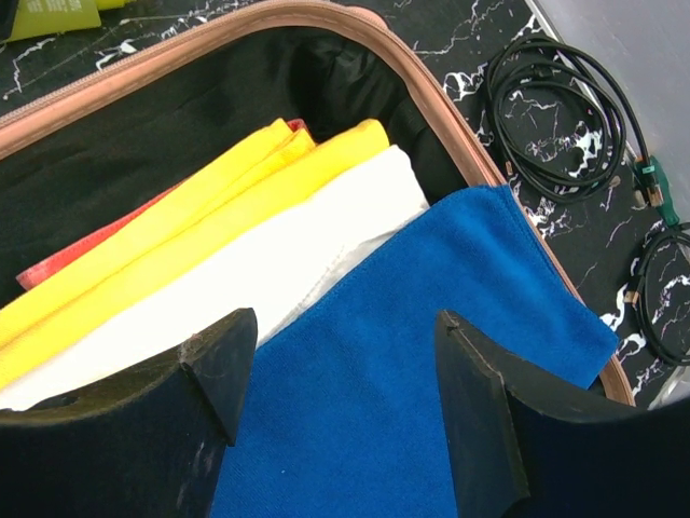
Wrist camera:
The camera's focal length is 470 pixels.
### Of pixel x=145, y=188 and pixel x=458, y=369, which has the smaller depth? Tell me briefly.
Comparing pixel x=145, y=188 with pixel x=458, y=369, the nearer to the camera is pixel x=458, y=369.

### What distance separates pixel x=260, y=447 from the camera? Tell me briefly.
From where the picture was taken, pixel x=260, y=447 is about 0.234 meters away.

### By how much does the camera's distance to pixel x=114, y=282 exceed its distance to pixel x=174, y=498? Tell me briefly.
Along the optical axis, pixel x=114, y=282 is offset behind pixel x=174, y=498 by 0.152 meters.

### Tell me if pixel x=235, y=371 is nearer to the camera than 0.3 meters. Write 1 for yes and 0 for no.
1

